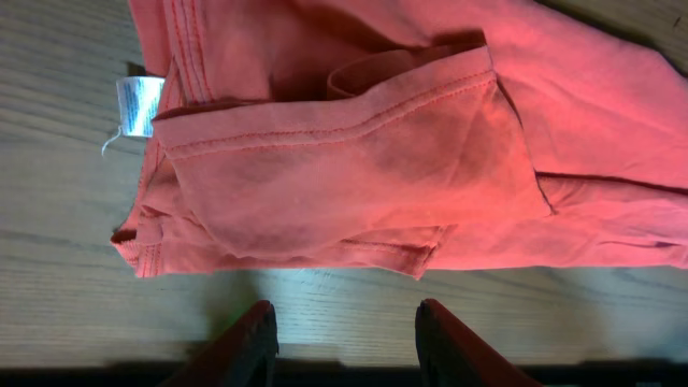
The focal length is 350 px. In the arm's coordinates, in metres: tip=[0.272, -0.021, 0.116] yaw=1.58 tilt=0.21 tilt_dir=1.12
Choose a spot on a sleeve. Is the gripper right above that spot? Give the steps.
Sleeve: at (355, 173)
Where the gripper would land: (308, 160)
Error right in the image ≈ 0.024 m
Error up in the image ≈ -0.008 m
Image right, in the arm's axes = (cos(yaw), sin(yaw)) = (cos(1.58), sin(1.58)) = (-0.009, 1.000)
Image up, in the arm's axes = (-sin(yaw), cos(yaw)) = (-1.000, -0.009)
Move = error right × image right + error up × image up = 0.024 × (-0.009, 1.000) + (-0.008) × (-1.000, -0.009) = (0.008, 0.024) m
Goal = tip + move = (0.272, -0.021) + (0.008, 0.024) = (0.280, 0.003) m
Length of the move = √(0.008² + 0.024²) = 0.025 m
Lined up (within 0.02 m)? 0.025 ≥ 0.02, so no
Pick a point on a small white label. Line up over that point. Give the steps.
Small white label: at (141, 106)
Where the gripper would land: (308, 160)
Error right in the image ≈ -0.081 m
Error up in the image ≈ 0.023 m
Image right, in the arm's axes = (cos(yaw), sin(yaw)) = (cos(1.58), sin(1.58)) = (-0.009, 1.000)
Image up, in the arm's axes = (-sin(yaw), cos(yaw)) = (-1.000, -0.009)
Move = error right × image right + error up × image up = -0.081 × (-0.009, 1.000) + 0.023 × (-1.000, -0.009) = (-0.022, -0.081) m
Goal = tip + move = (0.272, -0.021) + (-0.022, -0.081) = (0.250, -0.102) m
Length of the move = √((-0.022)² + (-0.081)²) = 0.084 m
Lined up to begin with (within 0.02 m)? 0.084 ≥ 0.02, so no
